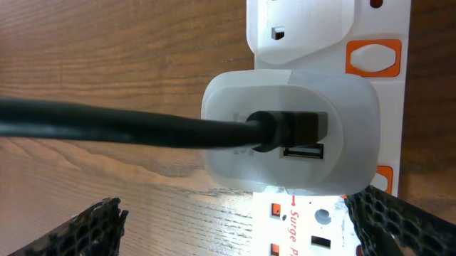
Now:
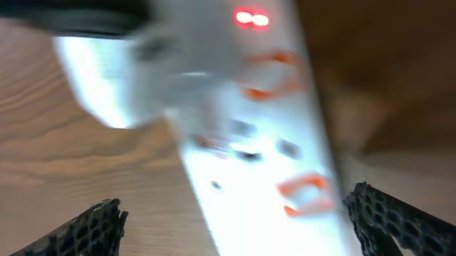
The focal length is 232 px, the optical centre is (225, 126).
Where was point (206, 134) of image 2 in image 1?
[279, 206]
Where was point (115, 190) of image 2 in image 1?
[149, 204]
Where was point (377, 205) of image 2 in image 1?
on the gripper
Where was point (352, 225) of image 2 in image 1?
on the gripper
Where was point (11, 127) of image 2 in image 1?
hidden
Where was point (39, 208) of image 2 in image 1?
[63, 188]
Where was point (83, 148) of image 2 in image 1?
[134, 156]
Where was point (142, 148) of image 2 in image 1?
[195, 180]
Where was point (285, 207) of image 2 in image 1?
out of view
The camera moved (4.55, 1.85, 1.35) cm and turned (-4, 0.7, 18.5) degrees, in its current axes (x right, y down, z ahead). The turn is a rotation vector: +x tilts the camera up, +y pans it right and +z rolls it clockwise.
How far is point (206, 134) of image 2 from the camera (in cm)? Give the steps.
Same point in image 1: (279, 206)
Lens distortion: small
With the camera's turn undone = (279, 206) rotated by (4, -0.7, -18.5) degrees = (295, 168)
Disparity in x = 295 − 206 = 89 px
Pixels from centre = 295 − 225 = 70 px
Depth = (focal length × move right − pixels from centre × move ahead) ÷ disparity = (232 × 4.55 − 70 × 1.35) ÷ 89 = (1055.6 − 94.5) ÷ 89 = 961.1 ÷ 89 = 10.8 cm
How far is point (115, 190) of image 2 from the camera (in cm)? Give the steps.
Same point in image 1: (149, 204)
Lens distortion: small
With the camera's turn undone = (149, 204) rotated by (4, -0.7, -18.5) degrees = (173, 207)
Disparity in x = 173 − 115 = 58 px
Pixels from centre = 173 − 225 = -52 px
Depth = (focal length × move right − pixels from centre × move ahead) ÷ disparity = (232 × 4.55 − (-52) × 1.35) ÷ 58 = (1055.6 − (-70.2)) ÷ 58 = 1125.8 ÷ 58 = 19.4 cm
